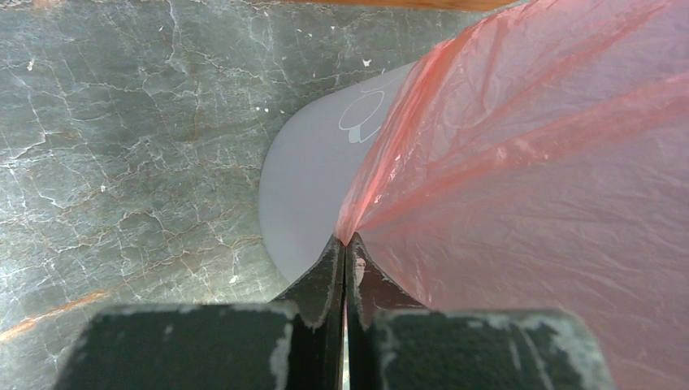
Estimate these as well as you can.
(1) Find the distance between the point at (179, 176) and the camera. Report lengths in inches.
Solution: Roughly 9.2 in
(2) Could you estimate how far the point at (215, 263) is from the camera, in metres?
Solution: Roughly 0.254 m
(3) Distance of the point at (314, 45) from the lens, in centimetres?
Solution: Roughly 29.5 cm
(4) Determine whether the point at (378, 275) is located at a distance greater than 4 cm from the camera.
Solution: Yes
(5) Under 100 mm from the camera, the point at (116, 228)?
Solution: No
